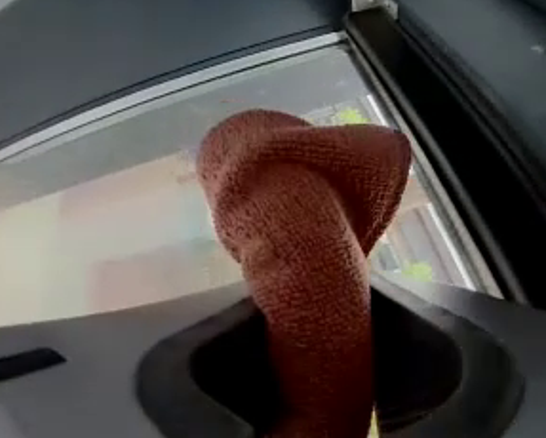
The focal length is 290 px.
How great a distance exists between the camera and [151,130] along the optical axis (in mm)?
258

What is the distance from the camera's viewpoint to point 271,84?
0.23 m

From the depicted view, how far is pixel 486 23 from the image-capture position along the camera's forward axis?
0.281 ft

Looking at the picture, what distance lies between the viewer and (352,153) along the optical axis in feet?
0.30

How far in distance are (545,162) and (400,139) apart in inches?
2.01

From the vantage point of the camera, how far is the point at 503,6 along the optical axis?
88 millimetres

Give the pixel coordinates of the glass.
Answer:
[58, 227]

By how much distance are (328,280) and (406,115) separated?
0.13 meters

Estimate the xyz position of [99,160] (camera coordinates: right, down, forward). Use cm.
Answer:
(-16.8, -4.7, 26.7)

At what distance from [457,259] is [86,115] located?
0.33 metres

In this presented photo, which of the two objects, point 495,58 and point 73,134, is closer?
point 495,58

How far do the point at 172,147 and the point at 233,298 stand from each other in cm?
19.1

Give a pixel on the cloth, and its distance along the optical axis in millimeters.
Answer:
(299, 238), 83 millimeters

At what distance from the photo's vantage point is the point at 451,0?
98 mm

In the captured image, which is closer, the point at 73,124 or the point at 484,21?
the point at 484,21

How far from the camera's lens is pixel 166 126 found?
0.26 meters

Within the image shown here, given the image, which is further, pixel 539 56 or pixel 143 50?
pixel 143 50

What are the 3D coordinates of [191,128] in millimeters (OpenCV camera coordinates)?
(-73, -75, 246)

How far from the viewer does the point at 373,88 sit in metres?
0.19
